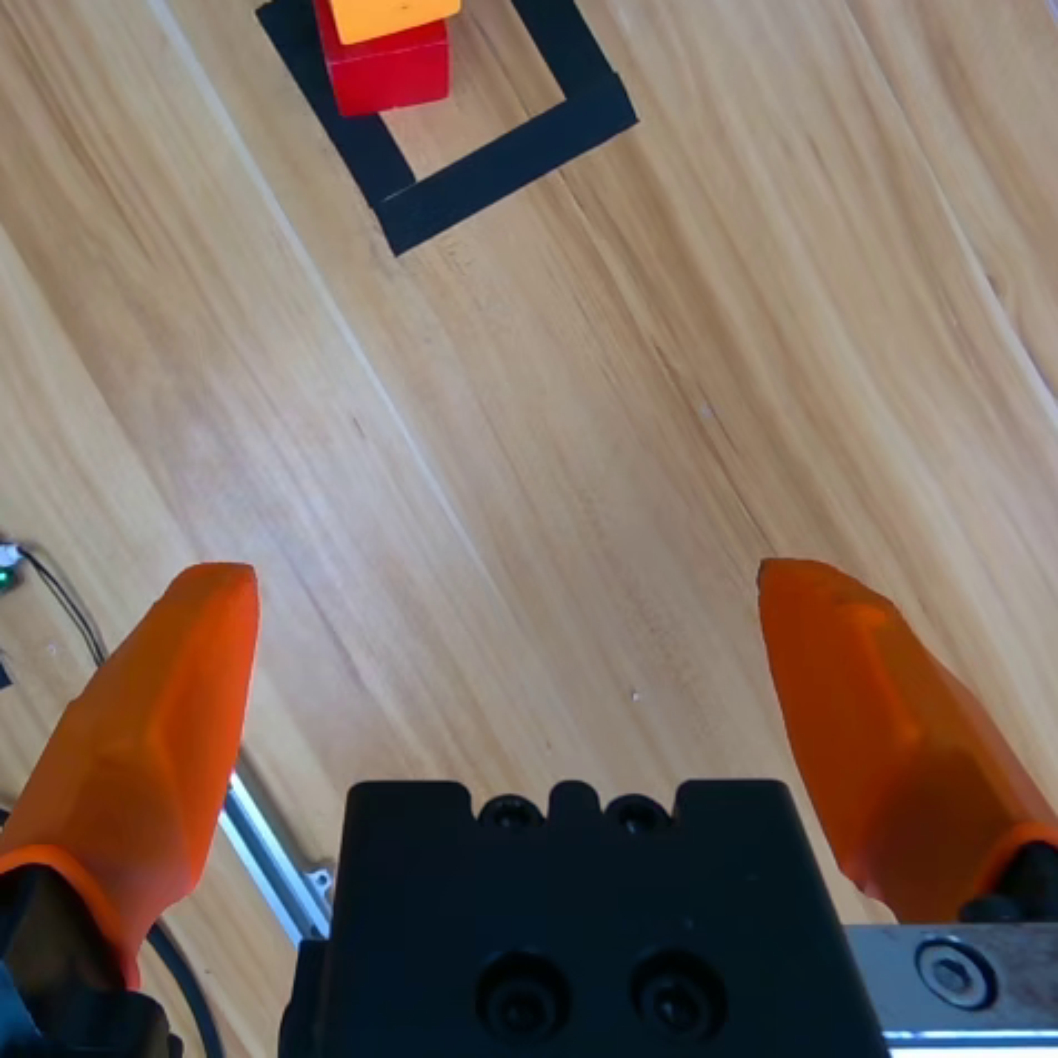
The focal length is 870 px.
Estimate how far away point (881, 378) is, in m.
0.325
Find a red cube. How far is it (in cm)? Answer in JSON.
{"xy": [398, 70], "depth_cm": 28.7}
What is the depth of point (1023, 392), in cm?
32.6
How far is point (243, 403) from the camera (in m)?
0.321
